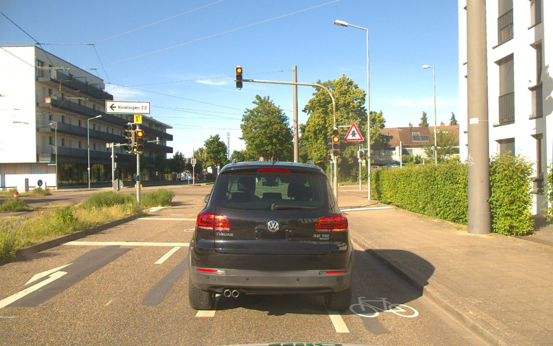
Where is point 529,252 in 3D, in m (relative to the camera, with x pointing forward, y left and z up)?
(8.11, -4.34, -1.37)

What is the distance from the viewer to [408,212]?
55.3 ft

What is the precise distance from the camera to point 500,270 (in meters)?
6.83

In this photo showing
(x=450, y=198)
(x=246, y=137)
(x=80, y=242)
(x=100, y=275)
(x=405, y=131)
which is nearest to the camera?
(x=100, y=275)

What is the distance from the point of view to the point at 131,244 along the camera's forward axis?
32.8 ft

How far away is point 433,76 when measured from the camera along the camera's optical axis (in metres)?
31.7

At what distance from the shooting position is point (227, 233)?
4.70m

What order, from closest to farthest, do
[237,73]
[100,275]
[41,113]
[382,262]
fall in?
1. [100,275]
2. [382,262]
3. [237,73]
4. [41,113]

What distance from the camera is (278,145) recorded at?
6759 centimetres

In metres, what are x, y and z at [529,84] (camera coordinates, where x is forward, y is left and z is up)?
(15.46, -8.27, 2.73)

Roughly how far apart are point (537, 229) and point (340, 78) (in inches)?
1686

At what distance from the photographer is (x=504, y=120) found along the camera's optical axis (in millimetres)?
17570

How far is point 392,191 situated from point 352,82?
34283 millimetres

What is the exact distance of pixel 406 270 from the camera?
7.13m

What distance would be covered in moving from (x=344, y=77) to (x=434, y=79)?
20.2 m

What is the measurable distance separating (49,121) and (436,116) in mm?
47939

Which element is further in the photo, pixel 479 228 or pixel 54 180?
pixel 54 180

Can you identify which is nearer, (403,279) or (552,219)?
(403,279)

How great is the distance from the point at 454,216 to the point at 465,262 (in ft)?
19.8

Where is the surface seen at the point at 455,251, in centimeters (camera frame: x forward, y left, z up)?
(848, -318, -142)

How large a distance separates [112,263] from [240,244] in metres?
4.21

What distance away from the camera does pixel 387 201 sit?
68.4 feet

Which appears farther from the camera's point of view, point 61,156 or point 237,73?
point 61,156
